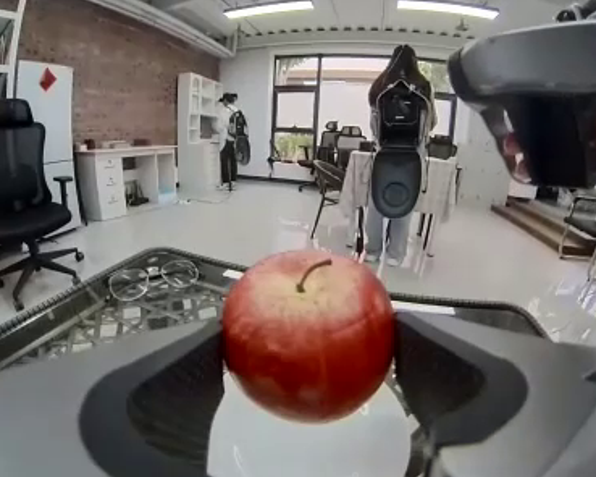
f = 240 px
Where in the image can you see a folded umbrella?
I can't see the folded umbrella here.

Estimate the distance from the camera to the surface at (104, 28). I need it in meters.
From the viewpoint of this photo, the surface at (104, 28) is 1.57 m away.

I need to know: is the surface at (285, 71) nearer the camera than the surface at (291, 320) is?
No.

